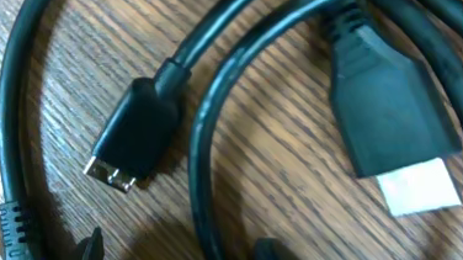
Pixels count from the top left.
To turn away from the small silver-tipped plug located at 128,142, should the wrist camera pan left or right?
(A) left
(B) right
Answer:
B
If you cropped inward from the left edge of this photo, which would be cut off first, the wide flat plug located at 395,126 or the small silver-tipped plug located at 128,142?
(A) the wide flat plug
(B) the small silver-tipped plug
Answer:
B
Hand placement for shoving the wide flat plug located at 395,126 toward the gripper: left or right side of it, from the camera's view?
(A) right
(B) left
Answer:
A
